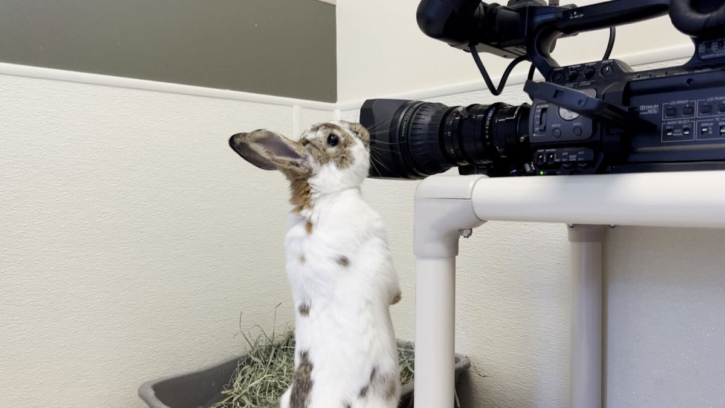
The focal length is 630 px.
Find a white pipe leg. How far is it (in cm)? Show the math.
Position in the image: (586, 315)
Endpoints: (586, 225), (586, 407)
Span in pixels = 407 - 225 = 182 px
Physical span ≈ 23.5 cm
Depth = focal length * physical span / span in pixels = 630 * 23.5 / 182 = 81.3 cm
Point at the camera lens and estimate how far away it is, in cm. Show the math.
Position in the image: (444, 137)
Endpoints: (370, 137), (527, 139)
Span in pixels = sqrt((527 - 370)^2 + (139 - 137)^2) = 157 px
Physical span ≈ 18.0 cm
Depth = focal length * physical span / span in pixels = 630 * 18.0 / 157 = 72.2 cm
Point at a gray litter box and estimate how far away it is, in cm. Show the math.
Position in the image: (217, 378)
Endpoints: (138, 390), (469, 367)
Span in pixels = sqrt((469 - 138)^2 + (390 - 367)^2) = 332 px
Physical span ≈ 51.7 cm
Depth = focal length * physical span / span in pixels = 630 * 51.7 / 332 = 98.1 cm
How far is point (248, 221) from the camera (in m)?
1.139
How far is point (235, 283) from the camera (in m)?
1.127
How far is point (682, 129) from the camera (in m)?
0.549
